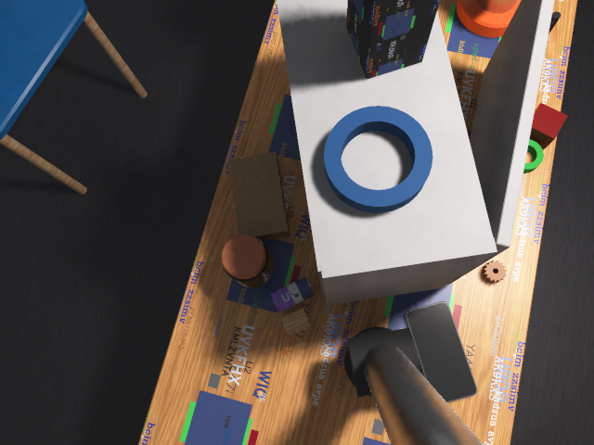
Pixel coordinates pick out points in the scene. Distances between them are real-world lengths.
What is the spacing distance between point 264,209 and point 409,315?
28.1 cm

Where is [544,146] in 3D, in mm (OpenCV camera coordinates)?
(406, -124, 844)

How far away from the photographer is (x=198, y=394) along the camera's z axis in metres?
0.796

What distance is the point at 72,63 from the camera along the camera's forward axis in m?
1.790

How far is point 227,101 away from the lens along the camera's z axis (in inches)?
67.29

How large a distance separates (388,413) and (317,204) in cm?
22.1

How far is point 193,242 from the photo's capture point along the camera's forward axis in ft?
5.238

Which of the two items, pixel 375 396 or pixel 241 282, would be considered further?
pixel 241 282

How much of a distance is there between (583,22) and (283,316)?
5.053 ft

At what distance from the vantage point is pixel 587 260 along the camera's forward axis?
4.905ft

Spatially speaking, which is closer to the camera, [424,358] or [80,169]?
[424,358]

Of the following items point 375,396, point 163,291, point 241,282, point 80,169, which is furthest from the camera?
point 80,169

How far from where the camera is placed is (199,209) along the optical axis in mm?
1622

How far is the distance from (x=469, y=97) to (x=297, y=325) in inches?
19.20

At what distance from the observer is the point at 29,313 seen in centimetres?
157.8

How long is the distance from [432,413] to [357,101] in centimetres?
34.0

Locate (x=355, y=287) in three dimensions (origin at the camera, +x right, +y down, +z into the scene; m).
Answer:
(0.073, 0.082, 0.645)

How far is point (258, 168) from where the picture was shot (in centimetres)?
84.3

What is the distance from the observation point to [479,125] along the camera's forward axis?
2.627ft

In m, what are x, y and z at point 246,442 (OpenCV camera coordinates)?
(-0.076, 0.332, 0.774)

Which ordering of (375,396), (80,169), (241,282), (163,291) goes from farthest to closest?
(80,169) > (163,291) > (241,282) > (375,396)

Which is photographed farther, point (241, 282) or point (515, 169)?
point (241, 282)

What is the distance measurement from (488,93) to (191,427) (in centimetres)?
68.6
